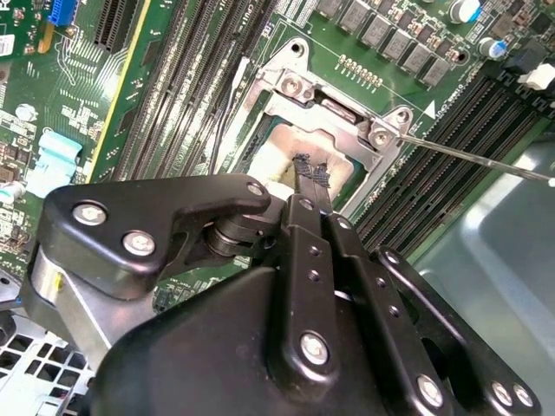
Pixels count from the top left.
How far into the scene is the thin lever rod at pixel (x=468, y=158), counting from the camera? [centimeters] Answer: Its depth is about 11.5 cm.
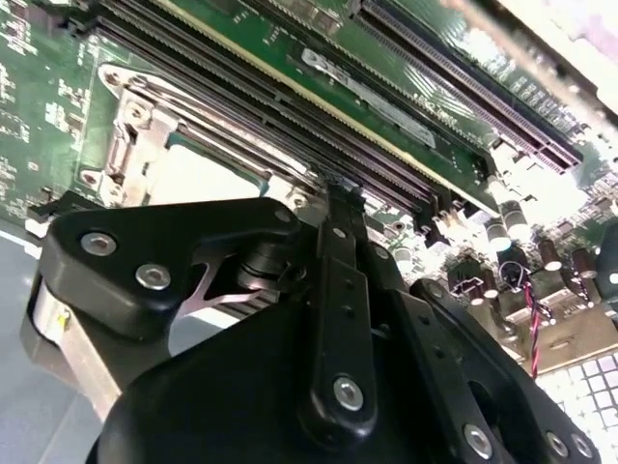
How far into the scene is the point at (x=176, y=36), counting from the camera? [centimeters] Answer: Its depth is about 11.9 cm.
